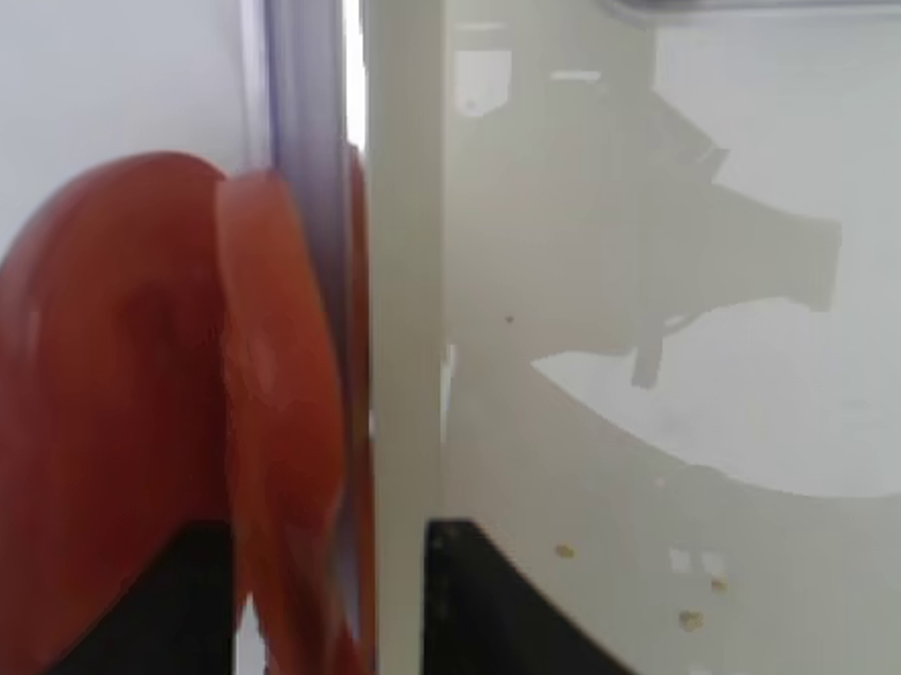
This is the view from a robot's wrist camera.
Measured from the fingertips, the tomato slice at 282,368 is 3 centimetres away.
